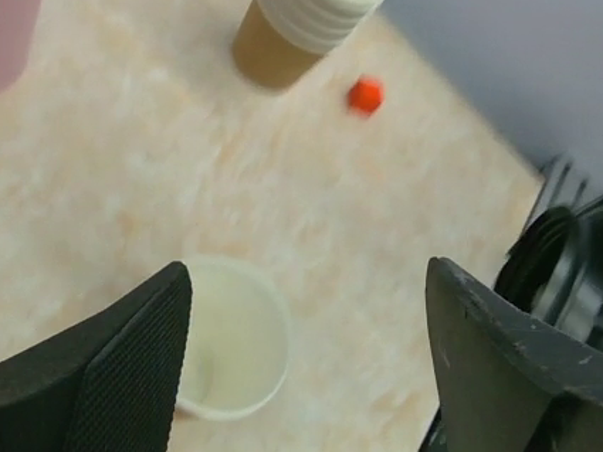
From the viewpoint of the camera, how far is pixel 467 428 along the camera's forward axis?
11.2 centimetres

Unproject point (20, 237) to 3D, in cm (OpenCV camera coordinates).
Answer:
(-18.0, 0.7, 39.3)

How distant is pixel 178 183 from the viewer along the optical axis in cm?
47.0

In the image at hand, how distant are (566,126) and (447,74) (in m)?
0.160

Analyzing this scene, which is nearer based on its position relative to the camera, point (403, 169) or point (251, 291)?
point (251, 291)

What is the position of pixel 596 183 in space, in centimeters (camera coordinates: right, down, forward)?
(37.5, -5.4, 77.0)

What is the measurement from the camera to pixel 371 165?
1.930 ft

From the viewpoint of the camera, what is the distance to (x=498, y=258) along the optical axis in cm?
62.4

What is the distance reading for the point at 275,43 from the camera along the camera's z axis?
1.589 feet

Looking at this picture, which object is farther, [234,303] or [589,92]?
[589,92]

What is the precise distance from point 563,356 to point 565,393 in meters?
0.018

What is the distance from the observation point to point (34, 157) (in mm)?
420

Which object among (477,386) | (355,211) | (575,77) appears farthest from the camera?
(575,77)

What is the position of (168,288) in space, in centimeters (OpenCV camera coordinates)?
(-2.7, 1.2, 12.4)

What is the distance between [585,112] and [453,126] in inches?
6.79

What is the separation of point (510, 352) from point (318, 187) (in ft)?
1.488

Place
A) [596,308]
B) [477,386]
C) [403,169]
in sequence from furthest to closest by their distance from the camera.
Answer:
[403,169] → [596,308] → [477,386]

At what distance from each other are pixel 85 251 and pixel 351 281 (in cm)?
21.4

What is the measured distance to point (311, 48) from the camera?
1.583 ft

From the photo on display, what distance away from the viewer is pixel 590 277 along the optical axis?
0.187m

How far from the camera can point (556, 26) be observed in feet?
2.208

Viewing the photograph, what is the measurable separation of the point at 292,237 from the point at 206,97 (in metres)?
0.141

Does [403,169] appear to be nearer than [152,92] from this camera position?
No
